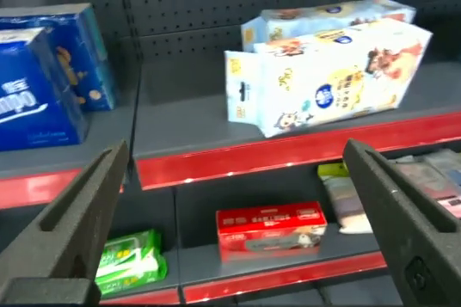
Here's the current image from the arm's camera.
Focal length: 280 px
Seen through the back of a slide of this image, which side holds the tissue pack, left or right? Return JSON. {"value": "right"}
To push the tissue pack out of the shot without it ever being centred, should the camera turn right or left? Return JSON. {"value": "right"}
